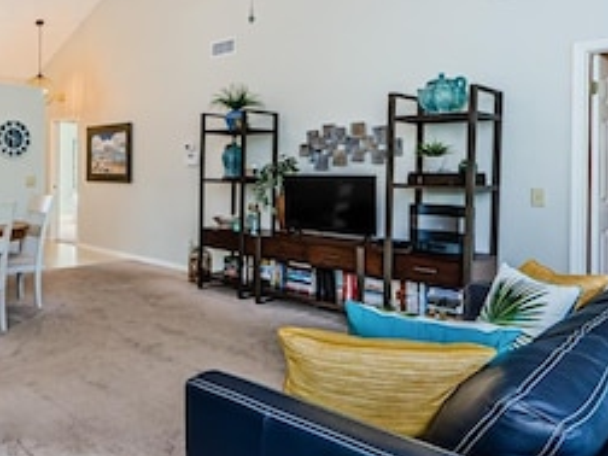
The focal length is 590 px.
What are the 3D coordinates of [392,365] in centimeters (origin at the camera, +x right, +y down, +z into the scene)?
(17, 30, 145)

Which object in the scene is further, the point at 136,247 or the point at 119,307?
the point at 136,247

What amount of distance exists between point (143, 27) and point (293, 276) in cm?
386

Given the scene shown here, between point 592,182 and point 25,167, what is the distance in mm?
5460

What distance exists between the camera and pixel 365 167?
5.33 metres

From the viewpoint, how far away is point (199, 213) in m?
6.29

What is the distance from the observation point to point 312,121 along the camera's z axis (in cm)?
560

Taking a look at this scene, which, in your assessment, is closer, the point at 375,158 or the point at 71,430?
the point at 71,430

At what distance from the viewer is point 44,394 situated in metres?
2.90

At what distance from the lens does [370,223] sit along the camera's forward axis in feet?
16.5

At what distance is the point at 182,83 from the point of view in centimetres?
663

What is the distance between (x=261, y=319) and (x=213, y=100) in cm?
268

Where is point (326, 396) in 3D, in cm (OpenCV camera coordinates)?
(3, 39, 147)

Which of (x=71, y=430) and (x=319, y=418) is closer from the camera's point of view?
(x=319, y=418)

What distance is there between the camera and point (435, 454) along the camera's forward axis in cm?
118

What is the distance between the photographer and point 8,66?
27.1 ft

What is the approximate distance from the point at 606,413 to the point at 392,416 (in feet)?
1.33

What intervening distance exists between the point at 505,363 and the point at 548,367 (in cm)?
10

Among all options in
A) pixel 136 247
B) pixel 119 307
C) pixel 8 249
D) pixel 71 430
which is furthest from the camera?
pixel 136 247

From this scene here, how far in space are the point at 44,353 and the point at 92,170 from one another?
15.8ft

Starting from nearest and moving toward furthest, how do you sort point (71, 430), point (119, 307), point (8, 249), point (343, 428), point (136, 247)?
point (343, 428) → point (71, 430) → point (8, 249) → point (119, 307) → point (136, 247)

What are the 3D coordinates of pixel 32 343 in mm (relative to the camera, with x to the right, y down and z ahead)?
(-1807, 765, 3643)

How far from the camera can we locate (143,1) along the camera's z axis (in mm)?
6945
